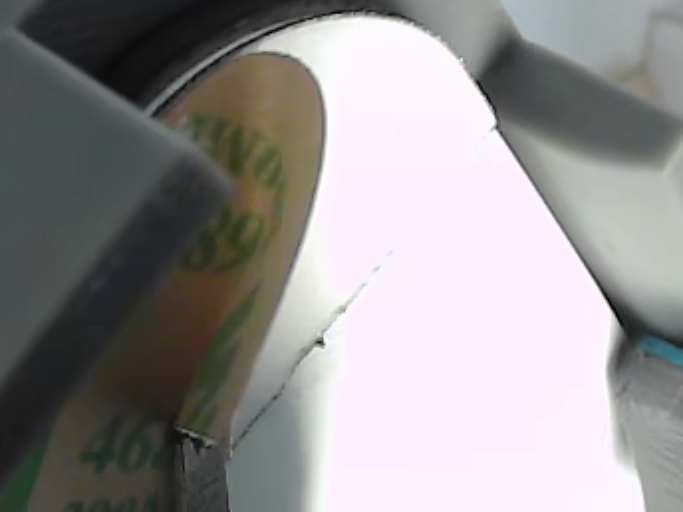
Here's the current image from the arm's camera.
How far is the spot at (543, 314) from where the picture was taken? 14.0 cm.
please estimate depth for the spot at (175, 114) 9.2 cm.
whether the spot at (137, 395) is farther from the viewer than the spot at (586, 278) No.
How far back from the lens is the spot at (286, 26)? 9.6 cm.
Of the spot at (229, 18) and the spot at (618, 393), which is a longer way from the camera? The spot at (618, 393).
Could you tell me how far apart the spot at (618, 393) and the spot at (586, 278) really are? 1.9 cm.
